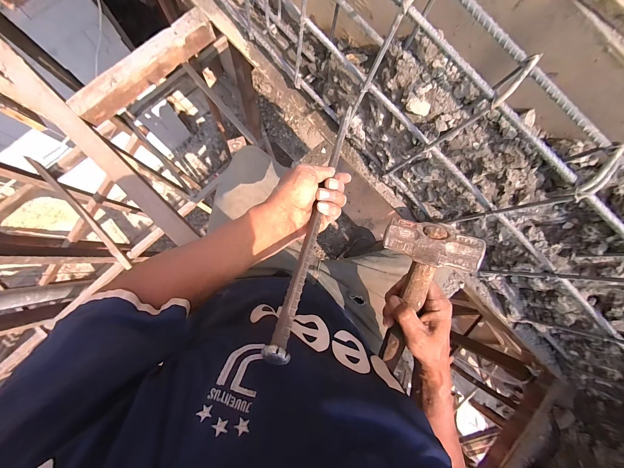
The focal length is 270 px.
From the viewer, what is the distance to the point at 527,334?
0.684 m

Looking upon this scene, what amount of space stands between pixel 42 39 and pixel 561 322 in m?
2.720

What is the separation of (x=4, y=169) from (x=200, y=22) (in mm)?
1575

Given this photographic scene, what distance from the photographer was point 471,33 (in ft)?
1.402

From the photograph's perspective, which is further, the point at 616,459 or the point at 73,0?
the point at 73,0

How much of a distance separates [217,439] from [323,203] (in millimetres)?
240

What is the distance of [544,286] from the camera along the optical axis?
1.851 feet

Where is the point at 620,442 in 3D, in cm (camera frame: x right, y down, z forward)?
(64.5, 43.4, 56.2)

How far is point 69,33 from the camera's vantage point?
1.669m

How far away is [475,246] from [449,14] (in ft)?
1.309

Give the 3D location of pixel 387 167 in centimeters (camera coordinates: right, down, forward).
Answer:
(17.3, -15.2, 61.6)

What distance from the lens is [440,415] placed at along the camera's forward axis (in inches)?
14.17

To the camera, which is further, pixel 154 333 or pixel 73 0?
pixel 73 0

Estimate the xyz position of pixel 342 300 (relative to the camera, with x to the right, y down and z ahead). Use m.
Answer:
(0.060, 0.128, 0.524)

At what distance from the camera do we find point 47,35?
1.603 metres

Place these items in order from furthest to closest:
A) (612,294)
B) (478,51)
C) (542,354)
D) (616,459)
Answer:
(542,354) > (616,459) > (612,294) > (478,51)

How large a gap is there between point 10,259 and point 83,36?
5.157 feet

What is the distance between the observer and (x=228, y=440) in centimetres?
16.7

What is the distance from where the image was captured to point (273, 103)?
175.2cm

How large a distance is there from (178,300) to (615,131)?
62.8cm

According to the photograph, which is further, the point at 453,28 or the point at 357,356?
the point at 453,28

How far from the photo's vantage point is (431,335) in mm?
334

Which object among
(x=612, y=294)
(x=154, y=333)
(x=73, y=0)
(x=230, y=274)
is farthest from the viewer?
(x=73, y=0)
